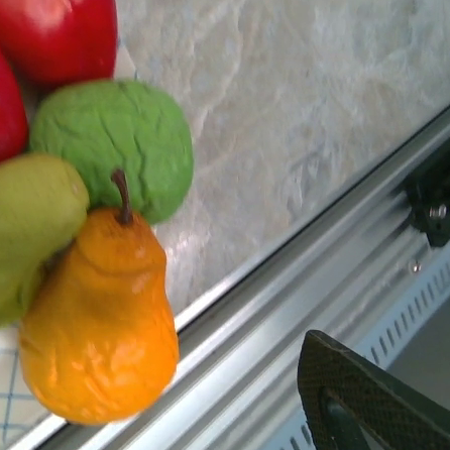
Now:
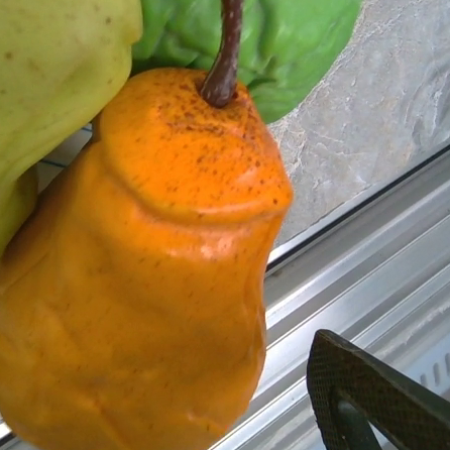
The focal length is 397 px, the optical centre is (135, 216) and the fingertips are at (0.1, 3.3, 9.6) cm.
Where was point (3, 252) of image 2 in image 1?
[30, 305]
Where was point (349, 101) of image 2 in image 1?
[236, 192]
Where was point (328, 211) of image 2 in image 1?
[236, 266]
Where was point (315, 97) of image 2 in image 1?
[212, 192]
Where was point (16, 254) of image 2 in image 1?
[37, 304]
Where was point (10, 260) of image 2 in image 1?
[34, 309]
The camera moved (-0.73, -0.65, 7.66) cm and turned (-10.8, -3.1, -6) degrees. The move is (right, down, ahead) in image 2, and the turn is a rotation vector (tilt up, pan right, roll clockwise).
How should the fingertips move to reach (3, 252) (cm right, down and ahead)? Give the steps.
Match in image 1: (30, 305)
Lens distortion: small
With the camera's turn undone = (30, 305) rotated by (10.8, 3.1, 6) degrees = (50, 218)
Parallax in x = 50 - 3 = 47 px
Pixels from centre = 50 - 135 = -85 px
Depth = (focal length * move right - pixels from centre * move ahead) / parallax = (397 * (-0.73) - (-85) * 7.66) / 47 = (-289.81 - (-651.1)) / 47 = 361.29 / 47 = 7.7 cm
Right of the camera = (x - centre x) * depth / focal length = (3 - 135) * 7.7 / 397 = -2.6 cm
Down from the camera = (y - centre y) * depth / focal length = (252 - 216) * 7.7 / 397 = 0.7 cm
From the fingertips = (right, down, depth) - fingertips = (-2.6, 0.7, 7.7) - (0.1, 3.3, 9.6) = (-2.7, -2.6, -1.9) cm
Between the fingers? no
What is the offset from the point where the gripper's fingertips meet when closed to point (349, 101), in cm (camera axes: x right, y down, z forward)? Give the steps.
Match in image 1: (236, 192)
Lens distortion: small
With the camera's turn undone = (236, 192) rotated by (10.8, 3.1, 6) degrees = (268, 127)
Parallax in x = 268 - 349 = -81 px
Pixels from centre = 268 - 135 = 133 px
Depth = (focal length * move right - pixels from centre * move ahead) / parallax = (397 * (-0.73) - 133 * 7.66) / (-81) = (-289.81 - 1018.78) / (-81) = -1308.59 / (-81) = 16.2 cm
Right of the camera ≈ 8.9 cm
Down from the camera ≈ -4.8 cm
From the fingertips = (right, down, depth) - fingertips = (8.9, -4.8, 16.2) - (0.1, 3.3, 9.6) = (8.8, -8.1, 6.6) cm
Between the fingers? no
